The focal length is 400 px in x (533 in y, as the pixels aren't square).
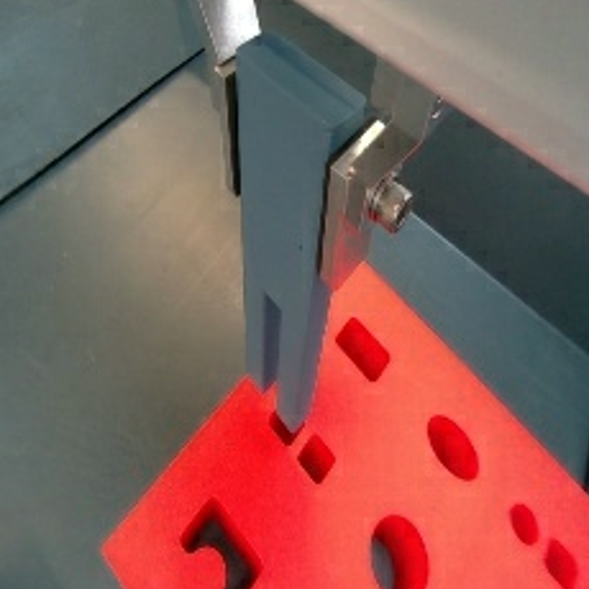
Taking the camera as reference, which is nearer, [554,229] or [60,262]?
[60,262]

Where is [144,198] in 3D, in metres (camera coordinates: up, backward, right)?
(0.067, -0.365, -0.140)

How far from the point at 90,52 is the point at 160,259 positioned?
0.180 meters

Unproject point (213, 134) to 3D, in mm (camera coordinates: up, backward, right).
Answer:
(127, -416, -85)

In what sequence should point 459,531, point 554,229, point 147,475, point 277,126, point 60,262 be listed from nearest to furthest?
point 277,126 < point 459,531 < point 147,475 < point 60,262 < point 554,229

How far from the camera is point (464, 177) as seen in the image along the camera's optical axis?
15.26 inches

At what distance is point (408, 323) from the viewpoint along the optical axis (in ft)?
0.994

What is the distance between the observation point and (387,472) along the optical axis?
0.253 m

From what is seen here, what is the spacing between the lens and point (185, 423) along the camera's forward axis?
289mm

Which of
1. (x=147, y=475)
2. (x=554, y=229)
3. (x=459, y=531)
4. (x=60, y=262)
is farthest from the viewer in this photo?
(x=554, y=229)

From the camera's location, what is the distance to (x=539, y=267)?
1.261 ft

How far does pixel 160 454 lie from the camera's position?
277 mm

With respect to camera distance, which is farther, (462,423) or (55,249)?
(55,249)

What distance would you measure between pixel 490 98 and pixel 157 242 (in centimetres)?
32.0

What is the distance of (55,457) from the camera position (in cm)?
26.2

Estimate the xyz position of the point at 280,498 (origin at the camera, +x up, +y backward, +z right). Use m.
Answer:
(-0.090, -0.234, -0.008)

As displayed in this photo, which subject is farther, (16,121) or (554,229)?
(554,229)

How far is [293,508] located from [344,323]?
0.104m

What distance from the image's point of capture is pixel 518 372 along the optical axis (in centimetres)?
36.8

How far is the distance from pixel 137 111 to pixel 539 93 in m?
0.419

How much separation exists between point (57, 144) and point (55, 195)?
0.130 ft

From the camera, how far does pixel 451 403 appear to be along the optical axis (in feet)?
0.929

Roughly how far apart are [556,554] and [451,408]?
89 mm
